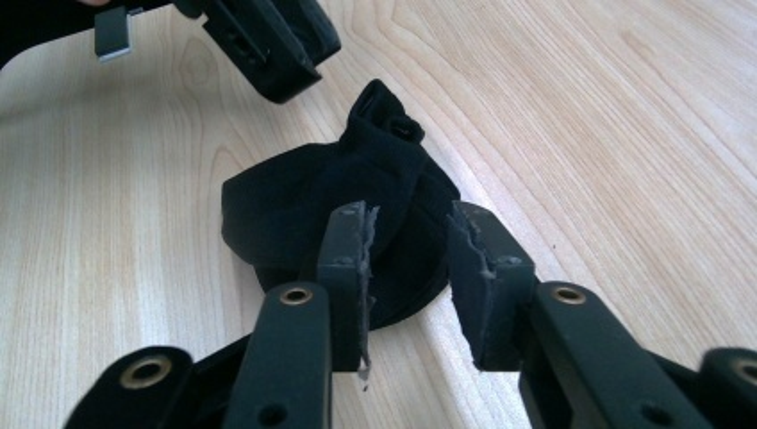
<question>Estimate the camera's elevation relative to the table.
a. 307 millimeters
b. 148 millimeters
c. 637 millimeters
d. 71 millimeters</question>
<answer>b. 148 millimeters</answer>
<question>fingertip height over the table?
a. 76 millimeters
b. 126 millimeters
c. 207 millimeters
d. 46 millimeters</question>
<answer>d. 46 millimeters</answer>
